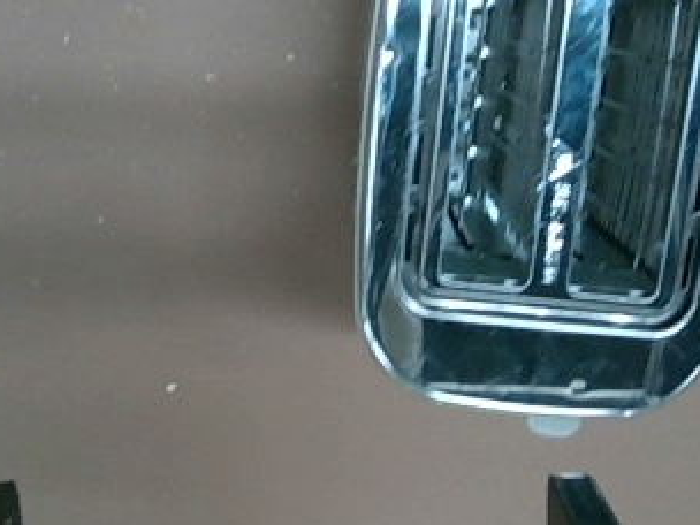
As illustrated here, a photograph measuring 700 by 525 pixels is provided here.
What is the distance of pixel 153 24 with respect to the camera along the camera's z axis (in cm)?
49.7

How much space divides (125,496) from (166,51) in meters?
0.28

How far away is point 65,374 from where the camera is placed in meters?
0.56

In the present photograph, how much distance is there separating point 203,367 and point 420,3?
0.30 metres

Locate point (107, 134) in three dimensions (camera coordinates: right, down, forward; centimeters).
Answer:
(-14.2, -7.5, 51.6)

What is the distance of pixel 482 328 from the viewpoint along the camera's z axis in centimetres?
36.2

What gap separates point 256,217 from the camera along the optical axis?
0.53 metres

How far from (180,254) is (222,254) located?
0.082ft

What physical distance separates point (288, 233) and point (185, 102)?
0.10 m

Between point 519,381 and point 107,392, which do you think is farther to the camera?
point 107,392

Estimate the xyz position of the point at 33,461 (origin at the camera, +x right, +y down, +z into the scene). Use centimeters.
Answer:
(-20.0, 12.5, 57.5)

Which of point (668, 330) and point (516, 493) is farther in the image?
point (516, 493)

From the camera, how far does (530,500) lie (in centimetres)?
58.4

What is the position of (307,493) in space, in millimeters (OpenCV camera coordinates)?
(-27, 145, 583)

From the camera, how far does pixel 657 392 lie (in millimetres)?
373

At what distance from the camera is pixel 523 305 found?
36.0 cm

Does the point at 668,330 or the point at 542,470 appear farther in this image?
the point at 542,470

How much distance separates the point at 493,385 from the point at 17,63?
328 millimetres

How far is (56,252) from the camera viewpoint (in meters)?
0.54

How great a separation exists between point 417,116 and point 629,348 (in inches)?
5.06

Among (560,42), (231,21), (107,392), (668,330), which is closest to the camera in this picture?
(560,42)

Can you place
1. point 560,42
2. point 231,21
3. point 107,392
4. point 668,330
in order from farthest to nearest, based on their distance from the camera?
point 107,392 > point 231,21 > point 668,330 > point 560,42

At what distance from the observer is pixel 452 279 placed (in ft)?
1.19
